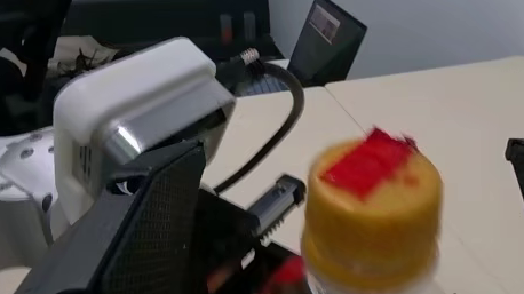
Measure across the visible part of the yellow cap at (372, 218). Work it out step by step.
Real span ≈ 2.8 cm
Edges: (306, 211), (438, 225)
Span in the image = √((438 − 306)² + (225 − 211)²) = 133 px
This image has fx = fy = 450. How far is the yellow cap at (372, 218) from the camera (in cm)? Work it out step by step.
Depth = focal length × real span ÷ span in the image = 450 × 2.8 ÷ 133 = 9.5 cm
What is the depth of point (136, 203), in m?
0.070
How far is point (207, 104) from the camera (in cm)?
13.1
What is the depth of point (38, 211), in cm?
19.4
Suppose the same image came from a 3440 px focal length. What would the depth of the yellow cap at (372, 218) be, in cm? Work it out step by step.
Depth = focal length × real span ÷ span in the image = 3440 × 2.8 ÷ 133 = 72.4 cm
